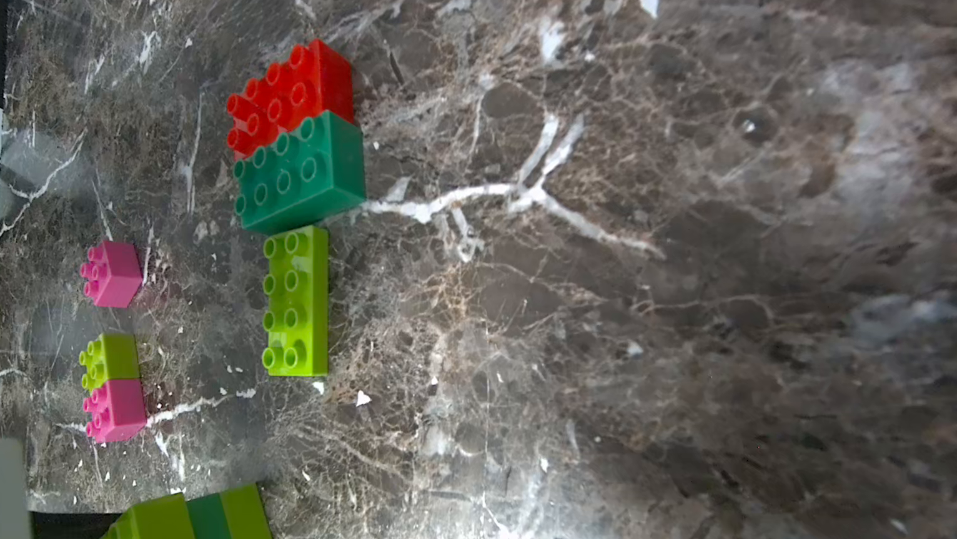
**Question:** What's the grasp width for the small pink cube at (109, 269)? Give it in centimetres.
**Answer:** 4.2 centimetres

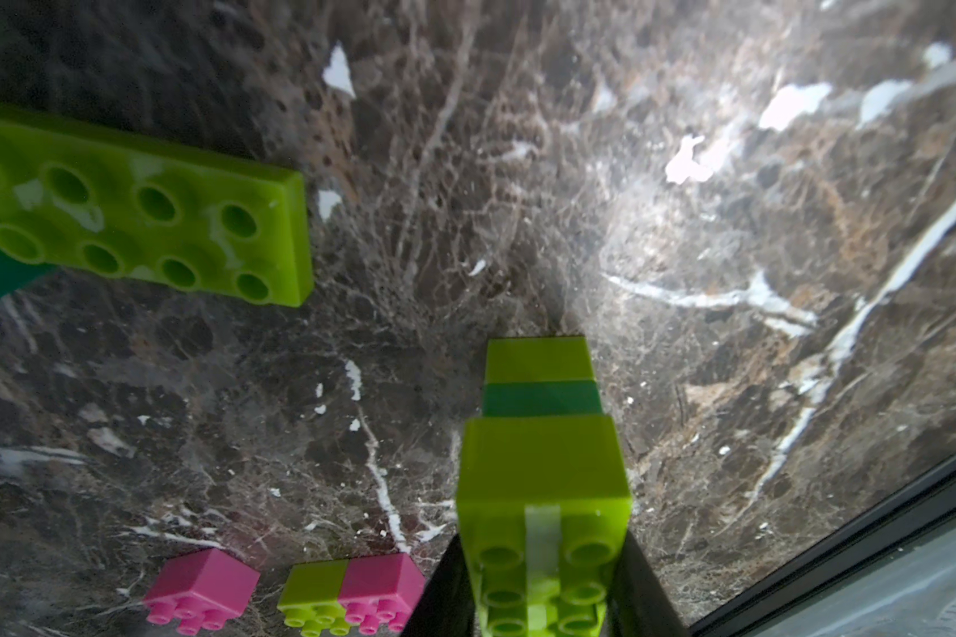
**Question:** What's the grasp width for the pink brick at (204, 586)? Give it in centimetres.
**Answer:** 4.3 centimetres

